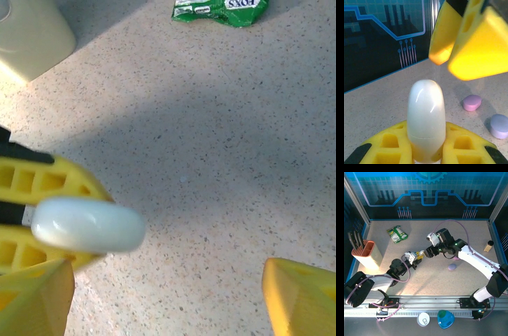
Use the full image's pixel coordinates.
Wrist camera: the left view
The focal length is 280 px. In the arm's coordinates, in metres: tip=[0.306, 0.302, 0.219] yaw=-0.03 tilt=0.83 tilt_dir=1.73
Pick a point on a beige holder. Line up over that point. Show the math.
Beige holder: pixel (8, 35)
Spot straight below the gripper: (208, 271)
Error right in the picture ≈ -0.235 m
Error up in the picture ≈ 0.291 m
Picture right, in the arm's axes = (cos(yaw), sin(yaw)) = (cos(-0.03), sin(-0.03)) = (1.000, -0.030)
Picture up, in the arm's axes = (-sin(yaw), cos(yaw)) = (0.030, 1.000)
Move = error right * picture right + error up * picture up = -0.235 * (1.000, -0.030) + 0.291 * (0.030, 1.000) = (-0.226, 0.298) m
New position = tip + move = (0.306, 0.302) + (-0.226, 0.298) = (0.080, 0.600) m
Distance to move = sqrt((-0.226)^2 + 0.298^2) = 0.374 m
Already lined up (within 0.02 m)? 0.374 >= 0.02, so no
